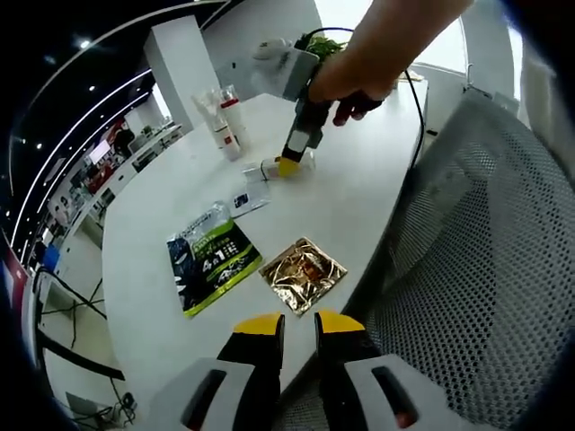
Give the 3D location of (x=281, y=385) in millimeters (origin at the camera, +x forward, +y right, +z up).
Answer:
(111, -12, -126)

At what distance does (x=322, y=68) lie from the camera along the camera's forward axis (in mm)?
141

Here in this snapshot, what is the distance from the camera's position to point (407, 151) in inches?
10.74

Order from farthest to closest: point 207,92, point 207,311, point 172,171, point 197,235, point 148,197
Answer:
1. point 172,171
2. point 148,197
3. point 207,92
4. point 197,235
5. point 207,311

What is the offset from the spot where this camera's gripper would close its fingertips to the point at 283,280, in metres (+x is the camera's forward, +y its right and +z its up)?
(0.053, -0.010, -0.001)

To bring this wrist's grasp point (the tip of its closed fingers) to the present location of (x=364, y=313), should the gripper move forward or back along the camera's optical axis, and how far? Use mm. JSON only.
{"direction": "forward", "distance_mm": 28}

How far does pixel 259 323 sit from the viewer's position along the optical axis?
90 mm

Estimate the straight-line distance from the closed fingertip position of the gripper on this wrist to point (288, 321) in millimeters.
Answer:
40

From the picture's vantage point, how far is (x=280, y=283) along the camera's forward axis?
6.92 inches

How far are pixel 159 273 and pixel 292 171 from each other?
0.247 metres

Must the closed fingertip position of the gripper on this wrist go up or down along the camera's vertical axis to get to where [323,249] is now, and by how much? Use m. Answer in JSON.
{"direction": "up", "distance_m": 0.028}

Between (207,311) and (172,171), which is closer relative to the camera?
(207,311)

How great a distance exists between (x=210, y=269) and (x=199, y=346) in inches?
3.59

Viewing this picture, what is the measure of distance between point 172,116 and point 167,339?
3.350 metres

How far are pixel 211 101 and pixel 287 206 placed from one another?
30.3cm

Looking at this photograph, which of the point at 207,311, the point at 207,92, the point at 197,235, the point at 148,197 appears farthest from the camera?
the point at 148,197

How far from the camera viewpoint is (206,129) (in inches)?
30.50

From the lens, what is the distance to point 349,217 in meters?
0.209

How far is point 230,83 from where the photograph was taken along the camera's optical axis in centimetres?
254.3

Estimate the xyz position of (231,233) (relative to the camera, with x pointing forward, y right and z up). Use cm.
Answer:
(23.4, -8.4, -0.7)

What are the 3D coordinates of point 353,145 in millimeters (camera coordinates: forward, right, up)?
(316, 105, 152)

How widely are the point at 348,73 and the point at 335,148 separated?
0.610 ft

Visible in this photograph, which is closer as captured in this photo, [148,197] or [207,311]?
[207,311]

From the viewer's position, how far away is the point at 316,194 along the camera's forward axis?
0.247 m

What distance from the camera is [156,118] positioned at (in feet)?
11.662

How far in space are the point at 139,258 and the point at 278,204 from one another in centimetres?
27.8

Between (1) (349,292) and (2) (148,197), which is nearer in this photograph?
(1) (349,292)
